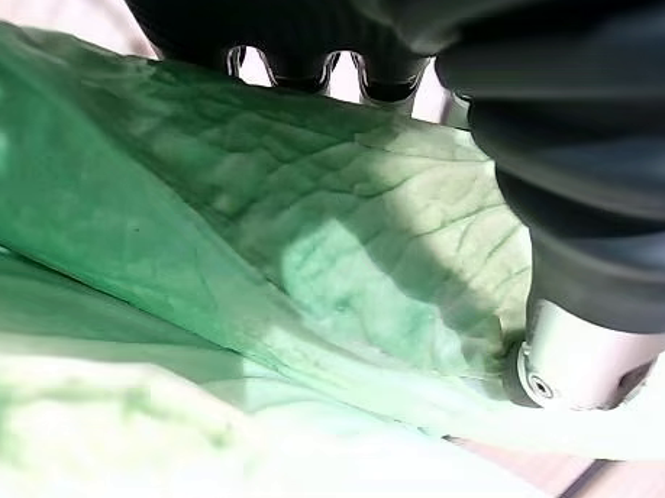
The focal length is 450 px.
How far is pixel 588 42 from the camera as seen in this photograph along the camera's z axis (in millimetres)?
49

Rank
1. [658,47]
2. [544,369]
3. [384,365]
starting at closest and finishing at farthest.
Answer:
[658,47] < [544,369] < [384,365]

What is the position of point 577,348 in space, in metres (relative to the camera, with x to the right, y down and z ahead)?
(0.042, 0.017, 0.076)

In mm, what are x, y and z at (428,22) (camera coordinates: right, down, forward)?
(13, -30, 65)

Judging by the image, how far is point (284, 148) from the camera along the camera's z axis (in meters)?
0.115

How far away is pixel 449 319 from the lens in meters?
0.104

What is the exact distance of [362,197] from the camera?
111mm

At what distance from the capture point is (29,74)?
0.369 feet

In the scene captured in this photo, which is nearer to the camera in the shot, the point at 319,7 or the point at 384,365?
the point at 319,7

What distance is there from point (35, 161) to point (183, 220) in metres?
0.038

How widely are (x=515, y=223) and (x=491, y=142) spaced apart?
0.047m

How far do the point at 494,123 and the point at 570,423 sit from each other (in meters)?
0.076

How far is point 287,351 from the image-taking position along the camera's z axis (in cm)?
11.0

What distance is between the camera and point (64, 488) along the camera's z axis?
99 mm

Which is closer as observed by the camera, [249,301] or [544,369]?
[544,369]

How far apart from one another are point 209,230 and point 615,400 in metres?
0.092

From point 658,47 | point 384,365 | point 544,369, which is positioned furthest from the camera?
point 384,365

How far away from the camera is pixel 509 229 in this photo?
0.346 feet

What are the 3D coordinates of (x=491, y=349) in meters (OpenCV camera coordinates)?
(0.036, 0.023, 0.100)

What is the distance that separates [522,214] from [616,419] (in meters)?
0.072

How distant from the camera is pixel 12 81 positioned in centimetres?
11.3

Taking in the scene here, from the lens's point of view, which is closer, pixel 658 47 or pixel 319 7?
pixel 658 47
